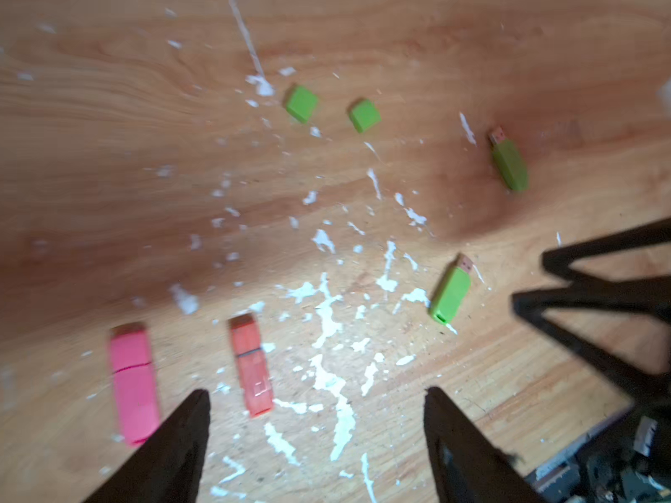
In the horizontal range covered by the pink drive seen at (133, 384) and the green cap seen at (301, 102), is the pink drive seen at (133, 384) at the right or left end? Left
Asked which side of the orange drive seen at (251, 371) the lime-green drive seen at (450, 292) is on, which answer would be a lie, right or left? Left
If the image is turned a quarter turn clockwise, does the lime-green drive seen at (450, 292) end up higher or lower than the green cap seen at (301, 102)? Lower
If the arm must grab whichever item is horizontally nearer the left edge of the image, which does it take, the orange drive seen at (251, 371) or the pink drive seen at (133, 384)? The pink drive
